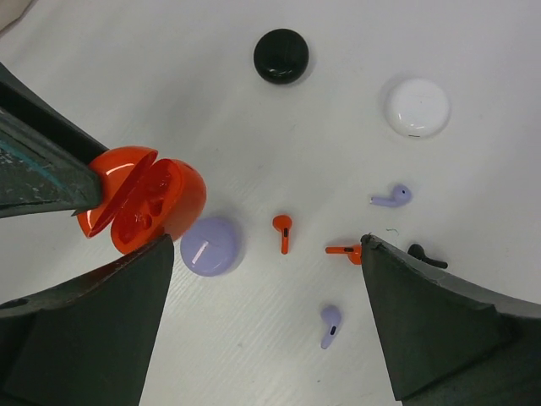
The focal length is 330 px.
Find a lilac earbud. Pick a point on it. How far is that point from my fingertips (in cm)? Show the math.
Where the fingertips would meet: at (266, 241), depth ≈ 14.9 cm
Lilac earbud: at (401, 198), depth ≈ 26.5 cm
Ahead = object depth − fingertip depth = 26.5 − 14.9 = 11.6 cm
Right of the fingertips ≈ 10.7 cm
Down from the fingertips ≈ -2.1 cm
Straight-line distance = √(ahead² + right² + down²) = √(11.6² + 10.7² + (-2.1)²) = 15.9 cm
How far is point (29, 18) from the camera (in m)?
0.341
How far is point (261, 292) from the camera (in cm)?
28.0
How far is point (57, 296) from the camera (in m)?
0.080
